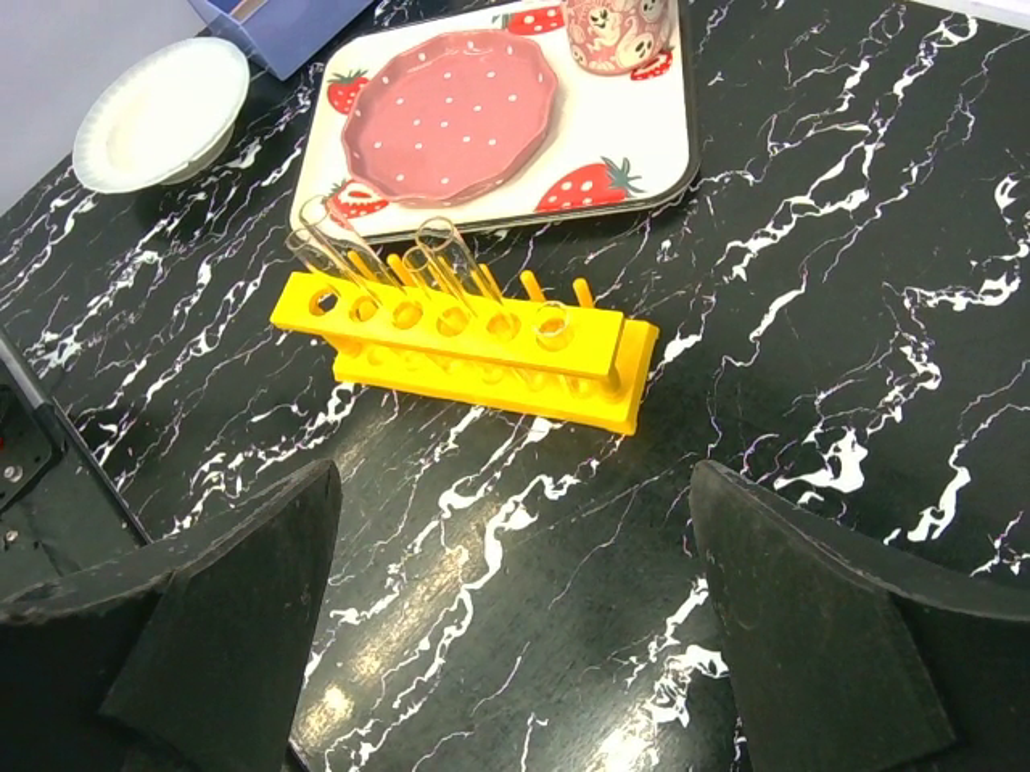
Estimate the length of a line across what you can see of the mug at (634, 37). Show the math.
Real size: about 8.3 cm
Edge pixels: (570, 37), (670, 37)
Apparent size = 670 - 570 = 100 px
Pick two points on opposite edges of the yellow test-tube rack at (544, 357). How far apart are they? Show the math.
Real size: about 24.6 cm
Edge pixels: (281, 296), (647, 364)
Apparent size = sqrt((647 - 281)^2 + (364 - 296)^2) = 372 px
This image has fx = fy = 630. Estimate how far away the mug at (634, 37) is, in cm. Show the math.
Depth = focal length * real size / apparent size = 630 * 8.3 / 100 = 52.3 cm
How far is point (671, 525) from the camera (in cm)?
38.3
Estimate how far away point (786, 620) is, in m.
0.096
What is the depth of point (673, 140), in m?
0.485
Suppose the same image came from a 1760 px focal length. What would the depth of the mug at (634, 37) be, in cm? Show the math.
Depth = focal length * real size / apparent size = 1760 * 8.3 / 100 = 146.1 cm
